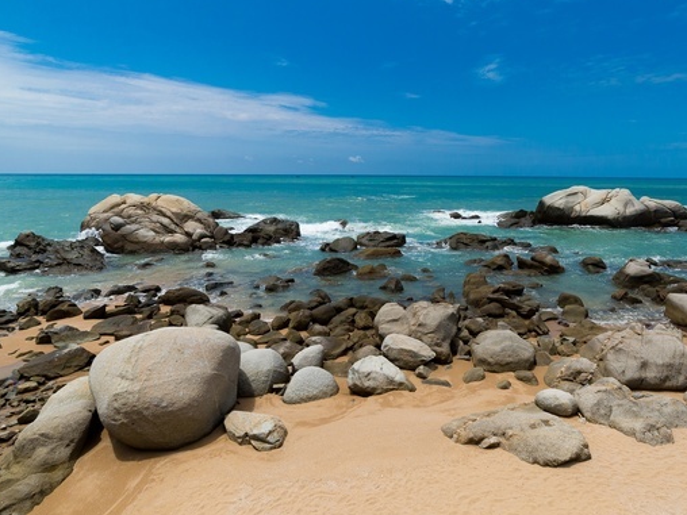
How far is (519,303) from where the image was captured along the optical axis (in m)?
14.2

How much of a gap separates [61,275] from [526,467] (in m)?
21.4

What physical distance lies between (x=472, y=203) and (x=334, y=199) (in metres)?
20.6

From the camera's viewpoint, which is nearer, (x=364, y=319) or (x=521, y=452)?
(x=521, y=452)

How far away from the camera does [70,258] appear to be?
23.2 metres

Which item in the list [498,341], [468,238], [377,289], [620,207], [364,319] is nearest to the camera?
[498,341]

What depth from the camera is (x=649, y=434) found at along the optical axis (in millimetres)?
6071

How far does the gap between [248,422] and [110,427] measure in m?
1.92

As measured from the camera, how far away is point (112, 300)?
16.9 metres

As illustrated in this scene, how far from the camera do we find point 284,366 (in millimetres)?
9317

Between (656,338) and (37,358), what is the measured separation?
13406mm

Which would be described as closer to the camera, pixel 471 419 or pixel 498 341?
pixel 471 419

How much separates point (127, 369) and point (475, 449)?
209 inches

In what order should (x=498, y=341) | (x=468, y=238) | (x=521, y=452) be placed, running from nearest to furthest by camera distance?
(x=521, y=452)
(x=498, y=341)
(x=468, y=238)

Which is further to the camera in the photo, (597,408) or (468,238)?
(468,238)

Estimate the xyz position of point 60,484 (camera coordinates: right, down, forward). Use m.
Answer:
(-3.79, 3.11, 6.68)

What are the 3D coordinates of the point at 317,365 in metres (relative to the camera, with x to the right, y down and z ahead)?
(-0.50, 2.42, 10.04)

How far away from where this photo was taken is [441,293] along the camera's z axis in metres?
15.7

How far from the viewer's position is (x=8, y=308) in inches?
622

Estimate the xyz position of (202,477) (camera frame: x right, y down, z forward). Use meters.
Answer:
(-1.83, 2.97, 6.30)

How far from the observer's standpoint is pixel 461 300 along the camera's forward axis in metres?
15.7

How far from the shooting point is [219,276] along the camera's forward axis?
2028 centimetres

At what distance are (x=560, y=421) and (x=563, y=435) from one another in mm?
722
